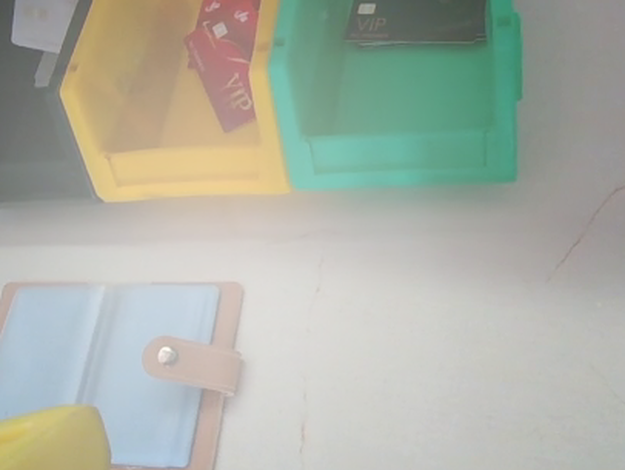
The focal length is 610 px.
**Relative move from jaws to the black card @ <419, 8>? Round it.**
Right: 1 centimetre, then up: 2 centimetres, then forward: 33 centimetres

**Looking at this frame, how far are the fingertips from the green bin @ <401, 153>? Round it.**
About 22 centimetres

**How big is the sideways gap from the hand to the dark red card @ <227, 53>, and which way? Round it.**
Left: 12 centimetres

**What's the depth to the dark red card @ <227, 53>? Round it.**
About 40 centimetres

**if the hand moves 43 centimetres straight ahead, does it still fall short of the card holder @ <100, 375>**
No

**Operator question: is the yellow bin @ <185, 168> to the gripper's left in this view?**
Yes

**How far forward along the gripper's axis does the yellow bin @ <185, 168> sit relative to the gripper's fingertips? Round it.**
About 24 centimetres

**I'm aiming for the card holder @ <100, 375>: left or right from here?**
Left

